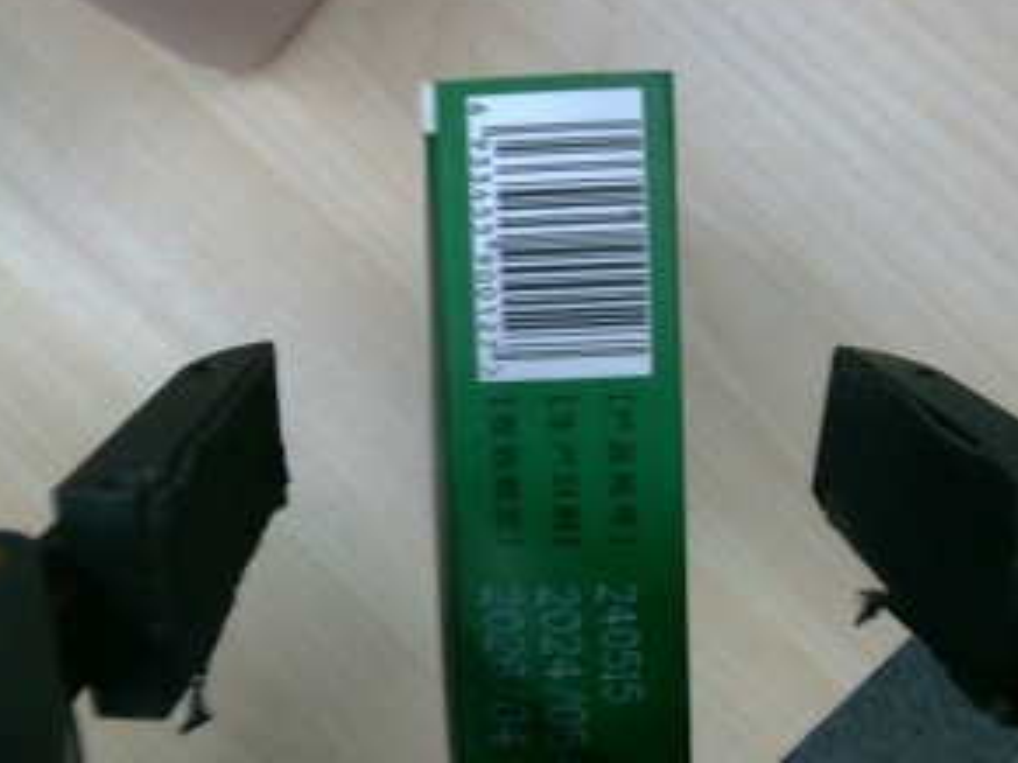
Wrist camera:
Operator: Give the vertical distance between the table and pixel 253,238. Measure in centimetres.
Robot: Approximately 0.0 cm
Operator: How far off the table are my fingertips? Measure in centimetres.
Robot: Approximately 11.4 cm
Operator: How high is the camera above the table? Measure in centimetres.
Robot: Approximately 22.6 cm
